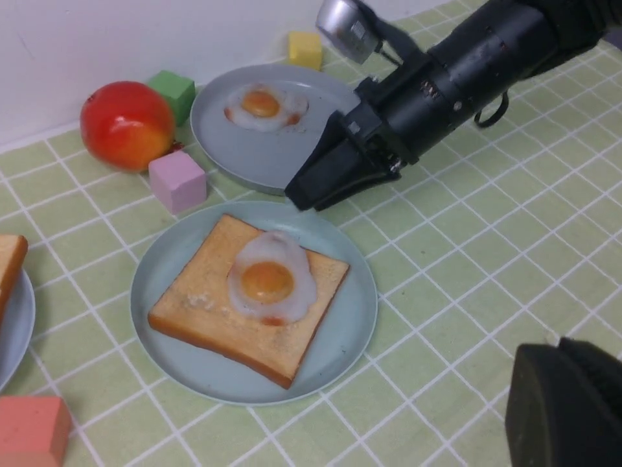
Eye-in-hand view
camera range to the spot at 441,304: 50.2 cm
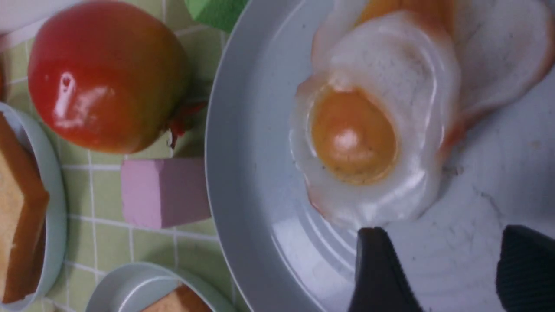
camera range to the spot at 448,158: 15.8 cm
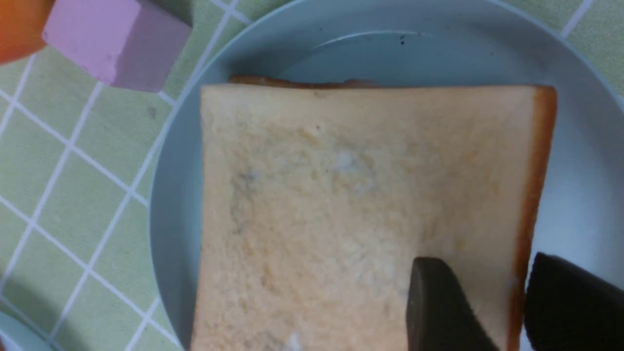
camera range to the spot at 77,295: 22.7 cm
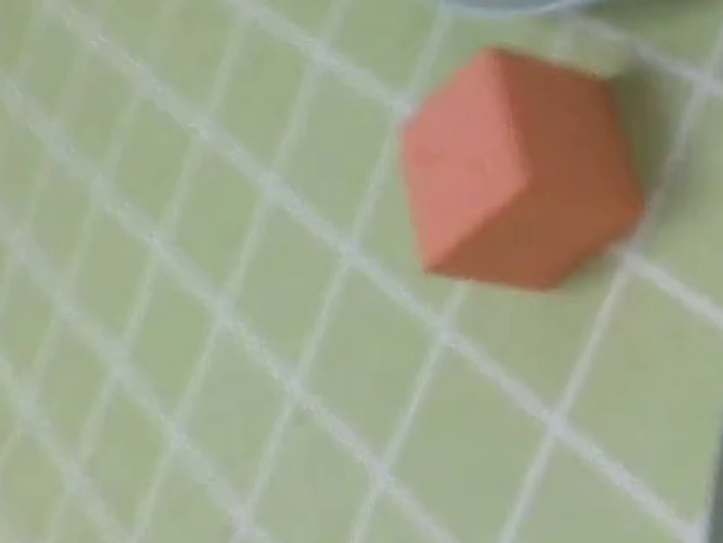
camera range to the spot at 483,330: 37.1 cm
